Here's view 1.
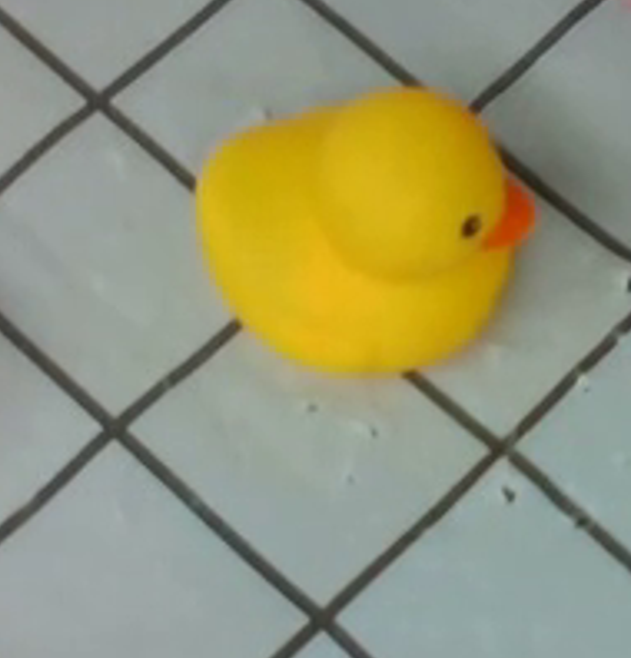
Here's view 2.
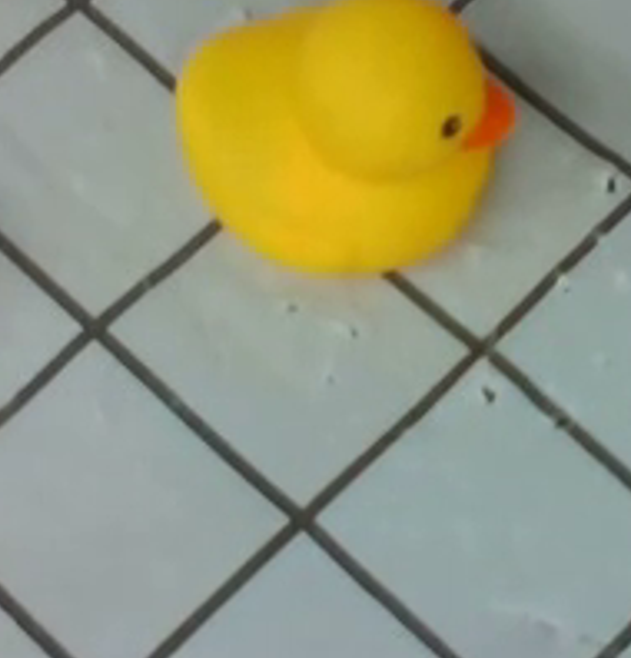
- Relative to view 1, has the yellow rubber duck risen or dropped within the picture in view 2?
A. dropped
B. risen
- B.
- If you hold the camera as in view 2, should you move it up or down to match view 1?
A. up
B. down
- A.
